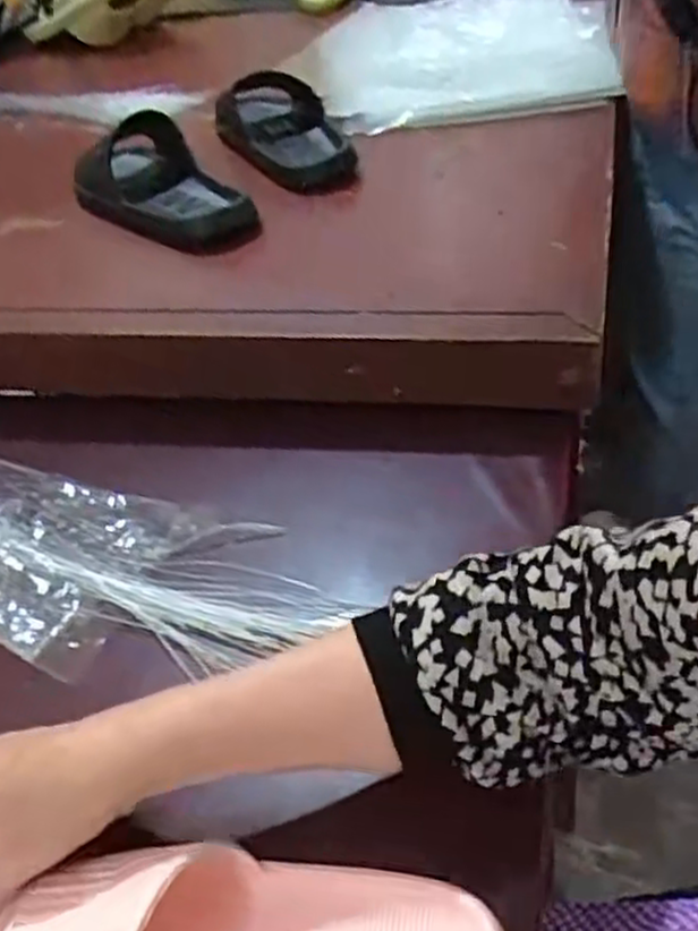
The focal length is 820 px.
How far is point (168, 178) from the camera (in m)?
0.76
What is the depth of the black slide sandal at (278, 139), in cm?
87.6
